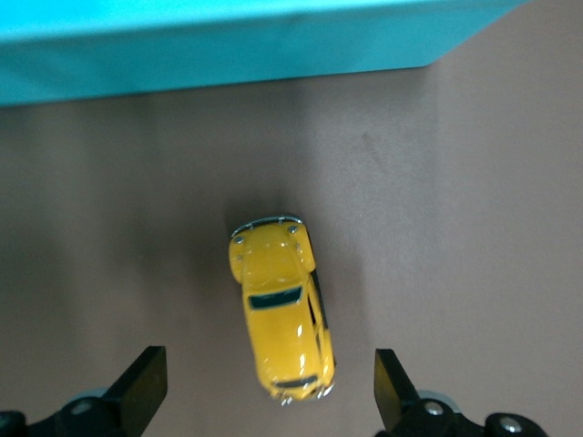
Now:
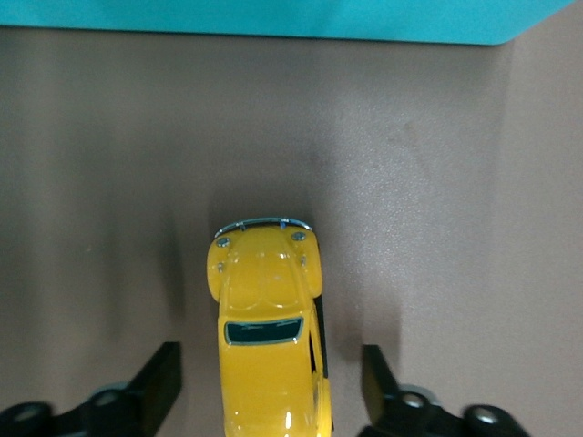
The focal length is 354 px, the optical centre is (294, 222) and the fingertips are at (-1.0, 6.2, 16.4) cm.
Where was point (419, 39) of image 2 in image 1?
[365, 69]
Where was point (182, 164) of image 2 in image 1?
[200, 185]
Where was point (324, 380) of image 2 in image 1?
[325, 330]
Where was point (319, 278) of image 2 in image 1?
[311, 257]
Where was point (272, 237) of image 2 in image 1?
[274, 232]
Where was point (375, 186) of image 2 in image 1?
[346, 183]
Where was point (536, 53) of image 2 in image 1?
[457, 68]
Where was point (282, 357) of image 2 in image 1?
[290, 315]
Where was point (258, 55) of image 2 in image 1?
[247, 96]
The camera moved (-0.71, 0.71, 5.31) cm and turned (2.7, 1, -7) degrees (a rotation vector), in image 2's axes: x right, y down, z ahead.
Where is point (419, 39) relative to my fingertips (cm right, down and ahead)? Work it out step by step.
Same point in image 1: (365, 69)
Lens distortion: small
With the camera's turn undone = (365, 69) rotated by (-2.7, -1, 7) degrees = (374, 98)
Parallax in y = 98 − 39 = 59 px
Pixels from centre = 98 − 222 = -124 px
Depth = (focal length × move down − pixels from centre × move ahead) ÷ parallax = (354 × 0.71 − (-124) × 5.31) ÷ 59 = (251.34 − (-658.44)) ÷ 59 = 909.78 ÷ 59 = 15.4 cm
Right of the camera = (x − centre x) × depth ÷ focal length = (419 − 294) × 15.4 ÷ 354 = 5.4 cm
Down from the camera = (y − centre y) × depth ÷ focal length = (39 − 222) × 15.4 ÷ 354 = -8.0 cm
From the fingertips = (right, down, depth) − fingertips = (5.4, -8.0, 15.4) − (-1.0, 6.2, 16.4) = (6.4, -14.2, -1.0) cm
Between the fingers? no
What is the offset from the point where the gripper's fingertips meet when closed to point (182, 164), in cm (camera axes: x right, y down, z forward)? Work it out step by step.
Same point in image 1: (200, 185)
Lens distortion: small
With the camera's turn undone = (200, 185) rotated by (-2.7, -1, 7) degrees = (198, 190)
Parallax in y = 190 − 164 = 26 px
Pixels from centre = 190 − 222 = -32 px
Depth = (focal length × move down − pixels from centre × move ahead) ÷ parallax = (354 × 0.71 − (-32) × 5.31) ÷ 26 = (251.34 − (-169.92)) ÷ 26 = 421.26 ÷ 26 = 16.2 cm
Right of the camera = (x − centre x) × depth ÷ focal length = (182 − 294) × 16.2 ÷ 354 = -5.1 cm
Down from the camera = (y − centre y) × depth ÷ focal length = (164 − 222) × 16.2 ÷ 354 = -2.7 cm
From the fingertips = (right, down, depth) − fingertips = (-5.1, -2.7, 16.2) − (-1.0, 6.2, 16.4) = (-4.1, -8.9, -0.2) cm
Between the fingers? no
